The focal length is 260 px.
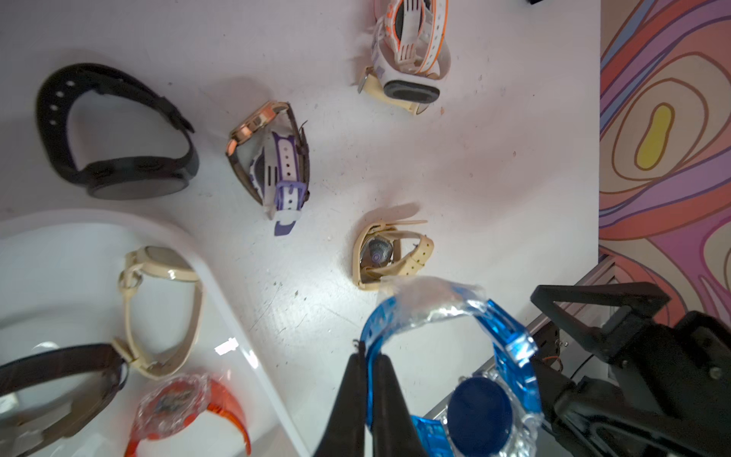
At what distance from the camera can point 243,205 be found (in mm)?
190

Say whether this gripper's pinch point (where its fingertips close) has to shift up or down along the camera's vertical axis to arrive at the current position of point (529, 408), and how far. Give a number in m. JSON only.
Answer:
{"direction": "down", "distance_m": 0.019}

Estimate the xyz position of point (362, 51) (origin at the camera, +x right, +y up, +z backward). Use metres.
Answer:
(-0.004, 0.135, -0.213)

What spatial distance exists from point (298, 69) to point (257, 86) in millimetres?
33

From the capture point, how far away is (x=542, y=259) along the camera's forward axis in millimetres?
387

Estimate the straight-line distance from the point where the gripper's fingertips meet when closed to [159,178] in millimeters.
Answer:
137

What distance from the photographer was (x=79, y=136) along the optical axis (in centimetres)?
14.5

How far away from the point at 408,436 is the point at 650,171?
1.938 feet

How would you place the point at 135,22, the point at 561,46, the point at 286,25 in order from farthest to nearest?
the point at 561,46, the point at 286,25, the point at 135,22

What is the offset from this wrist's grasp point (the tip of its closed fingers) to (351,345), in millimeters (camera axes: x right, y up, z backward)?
(-16, -62, -159)

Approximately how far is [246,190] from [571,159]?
44.2 cm

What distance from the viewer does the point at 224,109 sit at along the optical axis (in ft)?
0.57

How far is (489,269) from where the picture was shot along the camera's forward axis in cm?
33.4

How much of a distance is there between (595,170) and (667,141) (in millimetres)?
98

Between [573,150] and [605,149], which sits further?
[605,149]

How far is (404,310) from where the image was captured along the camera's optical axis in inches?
3.59

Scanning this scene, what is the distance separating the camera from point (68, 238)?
0.15 meters

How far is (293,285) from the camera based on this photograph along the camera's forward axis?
8.57 inches

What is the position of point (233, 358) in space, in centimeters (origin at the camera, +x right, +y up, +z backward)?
(-10.6, -10.0, -20.4)

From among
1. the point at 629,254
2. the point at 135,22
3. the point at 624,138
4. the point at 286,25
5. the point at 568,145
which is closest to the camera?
the point at 135,22

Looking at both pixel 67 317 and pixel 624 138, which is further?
pixel 624 138

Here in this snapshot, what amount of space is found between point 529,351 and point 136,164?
0.20 metres

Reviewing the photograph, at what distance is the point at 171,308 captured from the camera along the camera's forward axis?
0.18 metres

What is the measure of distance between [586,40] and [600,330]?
0.36 metres

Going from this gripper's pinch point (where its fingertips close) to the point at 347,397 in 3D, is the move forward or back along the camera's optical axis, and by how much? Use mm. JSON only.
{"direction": "back", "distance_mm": 23}

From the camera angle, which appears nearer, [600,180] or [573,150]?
[573,150]

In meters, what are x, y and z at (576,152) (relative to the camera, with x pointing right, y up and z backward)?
(0.314, 0.101, -0.382)
